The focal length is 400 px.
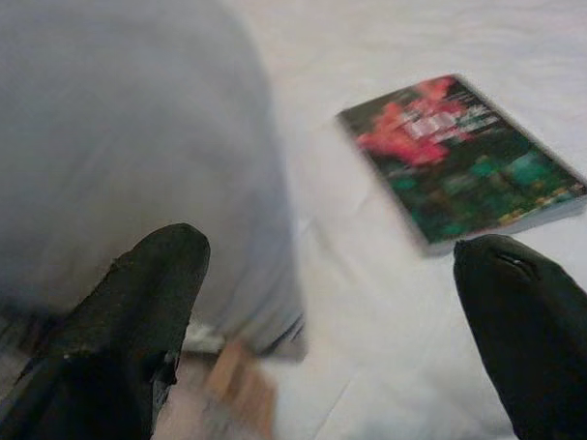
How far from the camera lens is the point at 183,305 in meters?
0.085

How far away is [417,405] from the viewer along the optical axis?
28.8 centimetres

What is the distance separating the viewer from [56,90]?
19.5 cm

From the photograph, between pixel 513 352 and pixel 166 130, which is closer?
pixel 513 352

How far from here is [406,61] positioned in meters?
0.514

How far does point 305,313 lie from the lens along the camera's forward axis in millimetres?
307

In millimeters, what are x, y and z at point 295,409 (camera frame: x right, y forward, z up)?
(2, 275, -134)

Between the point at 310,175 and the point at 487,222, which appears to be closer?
the point at 487,222

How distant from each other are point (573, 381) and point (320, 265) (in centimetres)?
27.1

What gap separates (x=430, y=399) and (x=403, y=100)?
30.9 centimetres

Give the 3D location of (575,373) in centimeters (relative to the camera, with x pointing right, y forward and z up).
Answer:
(4.5, 6.0, -2.4)

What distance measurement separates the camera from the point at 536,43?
19.85 inches

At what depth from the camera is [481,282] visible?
87 millimetres

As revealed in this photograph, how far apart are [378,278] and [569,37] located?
0.450 m

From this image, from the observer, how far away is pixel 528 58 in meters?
0.484

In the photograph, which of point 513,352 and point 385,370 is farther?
point 385,370

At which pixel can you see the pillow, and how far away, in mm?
[111, 132], 201 mm

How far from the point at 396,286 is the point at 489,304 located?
0.237m
